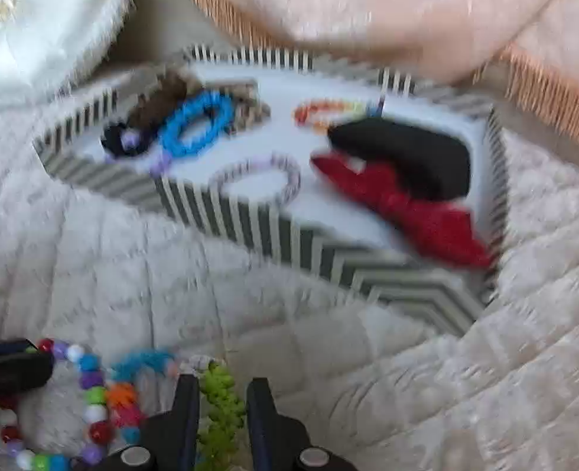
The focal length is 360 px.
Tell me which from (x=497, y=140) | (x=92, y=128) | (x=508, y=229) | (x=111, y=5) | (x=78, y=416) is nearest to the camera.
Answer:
(x=78, y=416)

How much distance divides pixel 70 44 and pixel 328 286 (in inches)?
17.80

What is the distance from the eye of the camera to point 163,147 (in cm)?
26.3

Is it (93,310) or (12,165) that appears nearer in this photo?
(93,310)

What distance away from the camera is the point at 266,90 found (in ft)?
1.134

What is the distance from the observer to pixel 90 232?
213 millimetres

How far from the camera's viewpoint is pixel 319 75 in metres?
0.341

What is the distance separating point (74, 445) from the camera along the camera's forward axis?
0.114 metres

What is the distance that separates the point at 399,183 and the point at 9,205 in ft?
1.008

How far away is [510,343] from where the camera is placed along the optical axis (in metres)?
0.162

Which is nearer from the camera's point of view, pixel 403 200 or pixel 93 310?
pixel 93 310

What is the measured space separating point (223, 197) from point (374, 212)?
0.095m

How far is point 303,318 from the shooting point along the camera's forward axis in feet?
0.562

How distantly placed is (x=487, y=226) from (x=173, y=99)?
0.857ft

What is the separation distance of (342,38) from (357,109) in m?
0.082

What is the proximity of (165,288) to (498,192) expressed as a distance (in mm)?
210

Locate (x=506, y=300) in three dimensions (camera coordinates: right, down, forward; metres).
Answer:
(0.128, 0.031, 0.181)

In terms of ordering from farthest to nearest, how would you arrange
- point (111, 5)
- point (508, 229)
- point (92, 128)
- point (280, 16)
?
point (111, 5) → point (280, 16) → point (92, 128) → point (508, 229)

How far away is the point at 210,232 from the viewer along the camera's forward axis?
0.206 meters

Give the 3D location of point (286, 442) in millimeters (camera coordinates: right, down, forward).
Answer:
(1, 52, 82)

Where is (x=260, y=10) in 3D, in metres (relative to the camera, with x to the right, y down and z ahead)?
(-0.018, -0.252, 0.347)

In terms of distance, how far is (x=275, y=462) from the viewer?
2.90 inches

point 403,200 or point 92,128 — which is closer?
point 403,200
